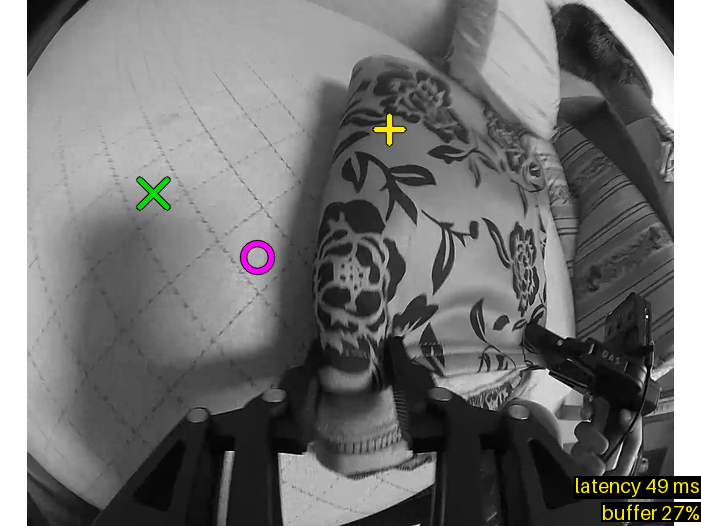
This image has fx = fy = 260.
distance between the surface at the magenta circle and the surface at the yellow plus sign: 4 in
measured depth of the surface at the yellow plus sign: 5 in
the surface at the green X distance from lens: 4 in
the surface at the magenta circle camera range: 5 in
